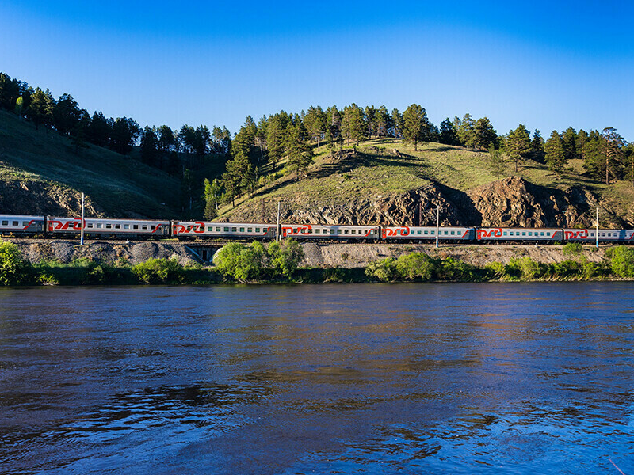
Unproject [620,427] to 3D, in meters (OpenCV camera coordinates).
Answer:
(7.62, 4.77, 12.44)

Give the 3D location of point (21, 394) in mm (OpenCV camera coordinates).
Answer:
(-8873, 4733, 15063)

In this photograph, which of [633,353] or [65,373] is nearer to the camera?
[65,373]

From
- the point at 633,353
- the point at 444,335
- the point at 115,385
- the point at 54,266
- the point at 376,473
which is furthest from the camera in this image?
the point at 54,266

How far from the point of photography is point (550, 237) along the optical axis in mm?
77710

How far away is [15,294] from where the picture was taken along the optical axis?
41588mm

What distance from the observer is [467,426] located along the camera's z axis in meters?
12.5

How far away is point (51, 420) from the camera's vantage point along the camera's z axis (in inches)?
505

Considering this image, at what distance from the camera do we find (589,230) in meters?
78.8

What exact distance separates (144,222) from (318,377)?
2153 inches

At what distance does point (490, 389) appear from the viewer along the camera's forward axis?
52.1 ft

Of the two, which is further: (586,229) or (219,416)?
(586,229)

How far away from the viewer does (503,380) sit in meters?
16.9

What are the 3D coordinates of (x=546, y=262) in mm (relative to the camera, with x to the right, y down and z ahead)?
(31937, 3490, 69004)

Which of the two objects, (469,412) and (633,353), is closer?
(469,412)

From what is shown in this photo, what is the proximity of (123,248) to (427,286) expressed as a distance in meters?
36.7

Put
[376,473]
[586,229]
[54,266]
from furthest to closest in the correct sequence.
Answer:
1. [586,229]
2. [54,266]
3. [376,473]

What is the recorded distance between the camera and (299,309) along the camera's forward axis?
3504cm

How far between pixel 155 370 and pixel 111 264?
137ft

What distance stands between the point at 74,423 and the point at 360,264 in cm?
5418

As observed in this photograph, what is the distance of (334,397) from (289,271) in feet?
144

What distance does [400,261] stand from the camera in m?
62.1

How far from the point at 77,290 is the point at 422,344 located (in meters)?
35.3
